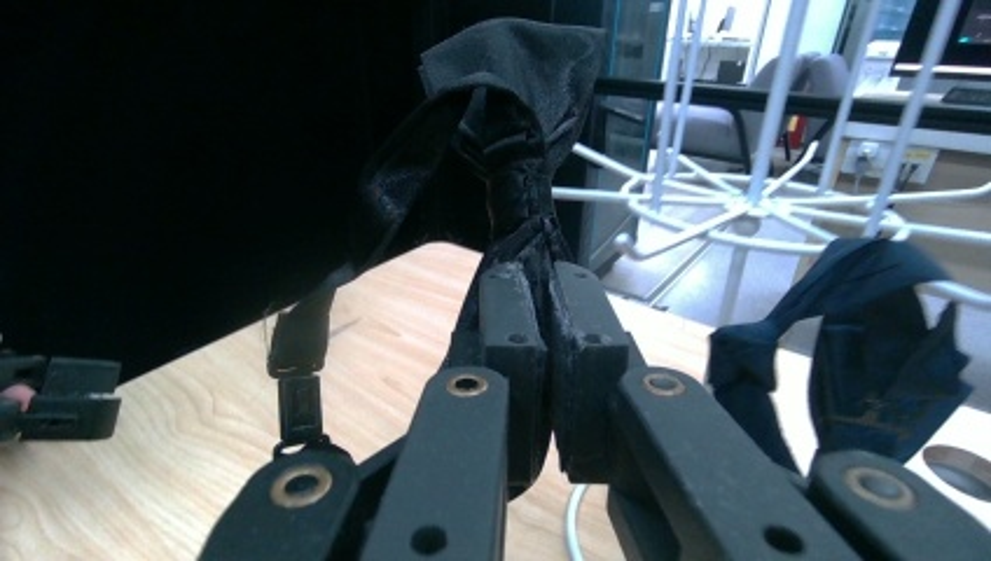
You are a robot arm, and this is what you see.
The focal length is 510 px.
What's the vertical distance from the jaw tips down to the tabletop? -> 21.4 cm.
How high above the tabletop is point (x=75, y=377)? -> 4.2 cm.
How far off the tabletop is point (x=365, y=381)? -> 0.0 cm.
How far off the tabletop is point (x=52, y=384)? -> 4.2 cm.
